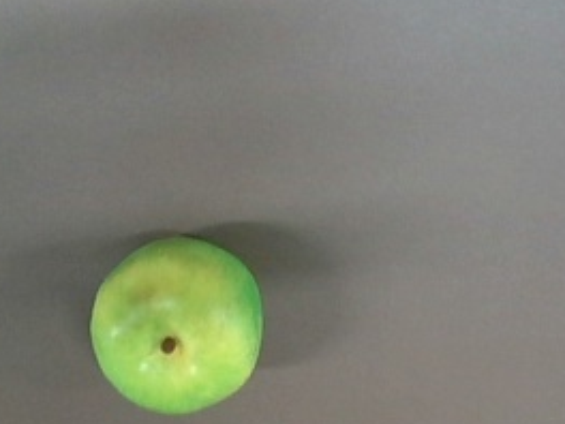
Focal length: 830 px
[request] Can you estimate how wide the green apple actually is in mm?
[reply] 79
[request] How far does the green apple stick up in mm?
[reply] 69
